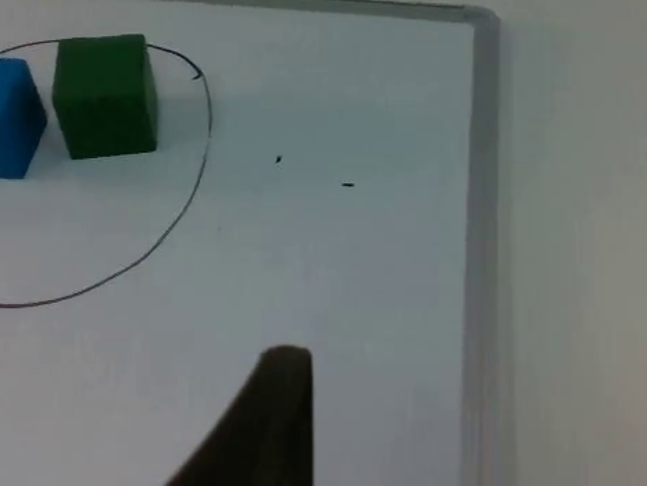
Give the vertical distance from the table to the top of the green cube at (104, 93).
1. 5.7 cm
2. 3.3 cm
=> 1.
